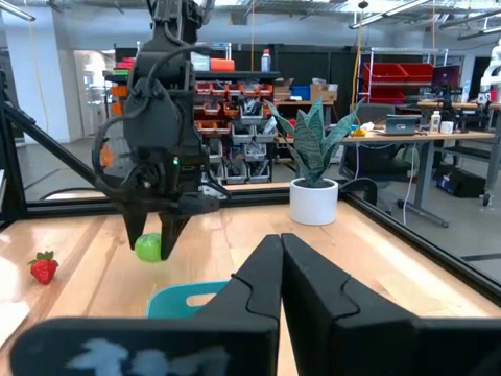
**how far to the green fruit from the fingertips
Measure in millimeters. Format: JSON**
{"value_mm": 411}

